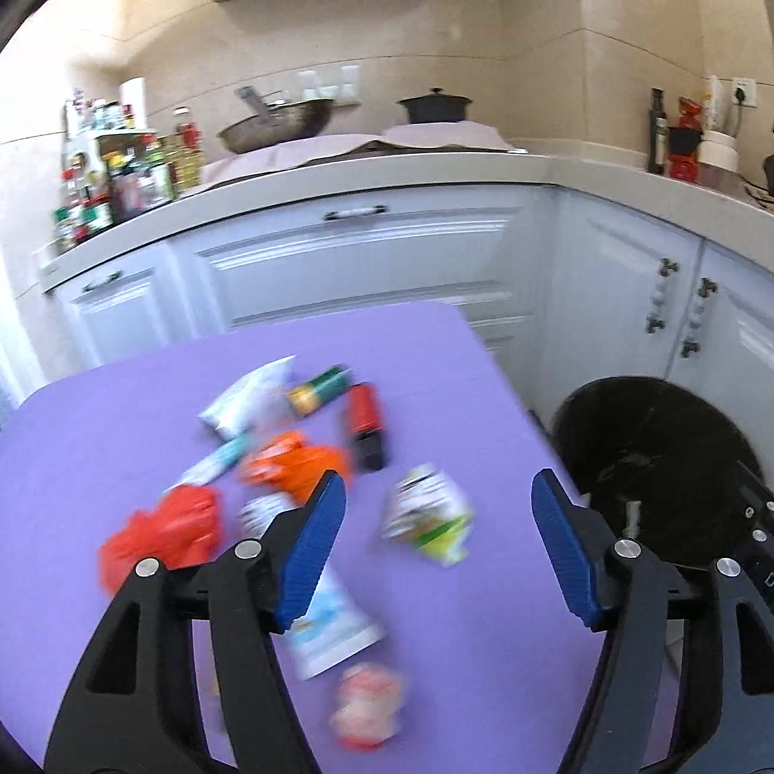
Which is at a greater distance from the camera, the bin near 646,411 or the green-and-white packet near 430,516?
bin
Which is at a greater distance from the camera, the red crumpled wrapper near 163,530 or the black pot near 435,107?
black pot
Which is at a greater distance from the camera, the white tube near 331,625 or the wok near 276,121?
wok
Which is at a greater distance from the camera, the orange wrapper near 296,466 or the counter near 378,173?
counter
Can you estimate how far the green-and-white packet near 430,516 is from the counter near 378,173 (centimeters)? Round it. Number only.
60
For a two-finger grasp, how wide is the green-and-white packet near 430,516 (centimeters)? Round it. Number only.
5
